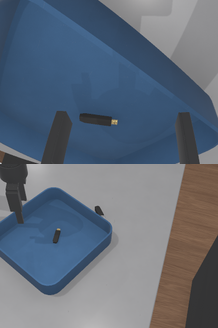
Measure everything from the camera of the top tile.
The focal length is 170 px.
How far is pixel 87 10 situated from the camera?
9.4cm

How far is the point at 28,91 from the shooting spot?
187 mm

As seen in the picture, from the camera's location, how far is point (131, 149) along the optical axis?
0.254 m

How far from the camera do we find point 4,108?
222mm

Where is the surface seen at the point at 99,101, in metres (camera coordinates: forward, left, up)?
(0.183, 0.011, -0.021)

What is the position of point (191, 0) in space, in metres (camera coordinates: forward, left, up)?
(0.102, -0.056, 0.059)

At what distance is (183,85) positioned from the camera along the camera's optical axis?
126 millimetres

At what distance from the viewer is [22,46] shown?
14.5 cm

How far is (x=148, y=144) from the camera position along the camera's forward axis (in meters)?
0.240

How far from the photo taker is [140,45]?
0.115 metres

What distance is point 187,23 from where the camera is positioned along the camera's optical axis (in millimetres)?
115

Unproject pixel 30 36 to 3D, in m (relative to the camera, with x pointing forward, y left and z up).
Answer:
(0.137, 0.069, 0.039)
